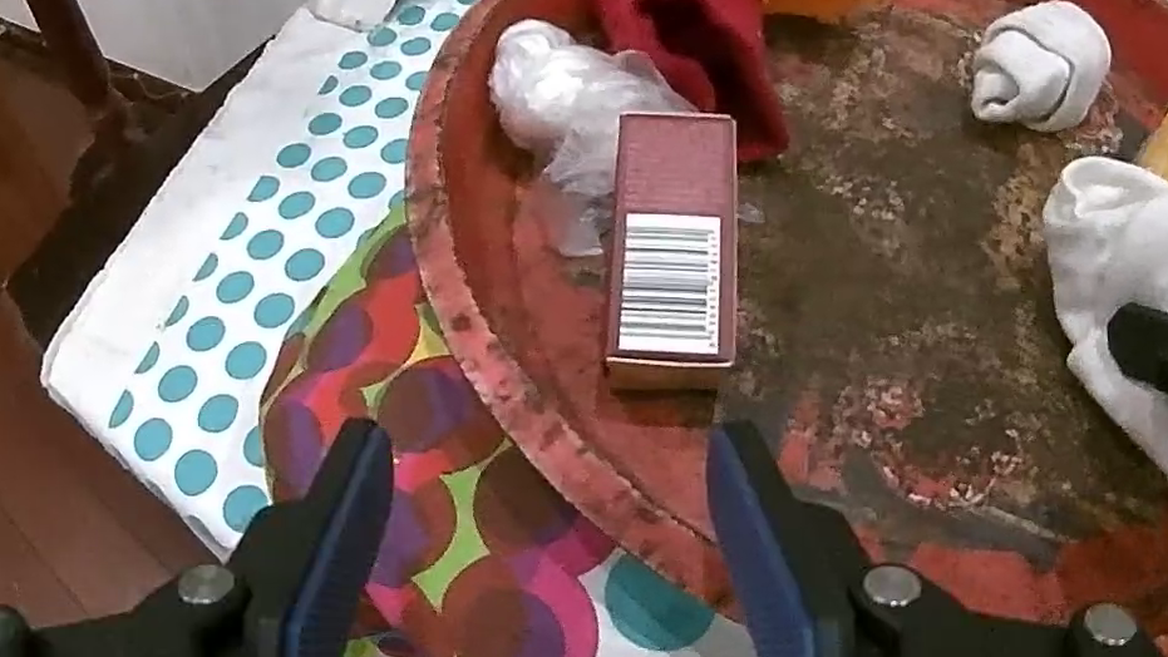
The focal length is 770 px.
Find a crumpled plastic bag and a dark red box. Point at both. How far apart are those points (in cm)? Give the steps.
Crumpled plastic bag: pixel (560, 90), depth ≈ 21.8 cm
Dark red box: pixel (671, 267), depth ≈ 17.1 cm
Difference across the image ≈ 5.4 cm
Depth difference = 21.8 - 17.1 = 4.7 cm
Distance = sqrt(difference across the image^2 + depth difference^2) = sqrt(5.4^2 + 4.7^2) = 7.2 cm
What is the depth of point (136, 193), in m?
0.485
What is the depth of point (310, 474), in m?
0.180
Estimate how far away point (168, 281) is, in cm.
42.8
